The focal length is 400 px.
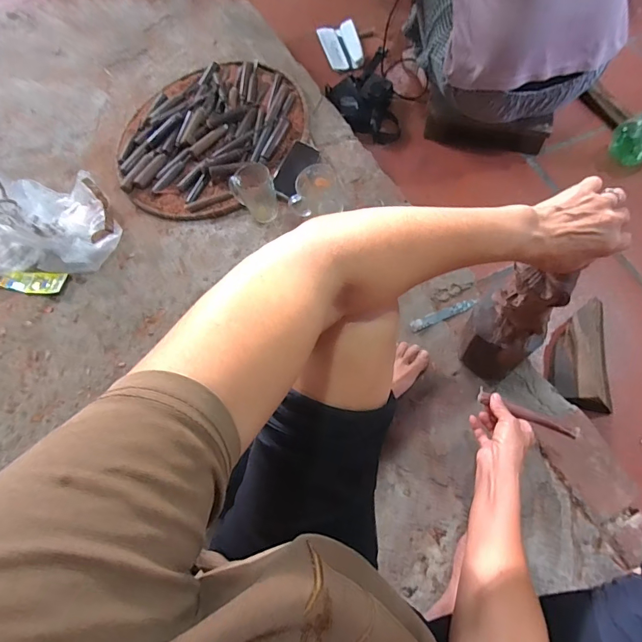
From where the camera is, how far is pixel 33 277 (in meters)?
0.912

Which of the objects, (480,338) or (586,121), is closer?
(480,338)

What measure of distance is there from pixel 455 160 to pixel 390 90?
253 mm

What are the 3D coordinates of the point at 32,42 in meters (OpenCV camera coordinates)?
(-0.927, -0.896, 1.287)

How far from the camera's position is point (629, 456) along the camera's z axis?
712 millimetres

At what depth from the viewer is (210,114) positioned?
3.316 ft

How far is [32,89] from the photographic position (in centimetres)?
115.9

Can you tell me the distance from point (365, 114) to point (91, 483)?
109.7 centimetres

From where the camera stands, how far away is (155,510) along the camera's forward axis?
0.139m

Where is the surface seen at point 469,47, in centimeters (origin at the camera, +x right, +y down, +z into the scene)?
(29.2, -54.0, 78.8)

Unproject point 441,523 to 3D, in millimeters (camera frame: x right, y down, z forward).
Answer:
(192, 321, 636)

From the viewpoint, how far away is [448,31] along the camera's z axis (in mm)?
813

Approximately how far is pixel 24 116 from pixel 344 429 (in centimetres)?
129.4

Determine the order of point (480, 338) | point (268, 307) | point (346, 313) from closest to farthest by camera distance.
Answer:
point (268, 307) → point (346, 313) → point (480, 338)

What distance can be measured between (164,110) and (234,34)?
0.316 metres

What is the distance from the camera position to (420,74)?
3.630ft

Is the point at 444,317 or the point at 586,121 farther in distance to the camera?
the point at 586,121

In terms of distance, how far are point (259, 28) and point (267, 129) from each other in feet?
1.101

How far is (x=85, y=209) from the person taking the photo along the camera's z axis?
955 millimetres

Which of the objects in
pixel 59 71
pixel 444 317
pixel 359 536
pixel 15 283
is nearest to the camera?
pixel 359 536

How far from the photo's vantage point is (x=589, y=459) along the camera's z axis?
2.101 ft

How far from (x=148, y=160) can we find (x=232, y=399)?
1.003m
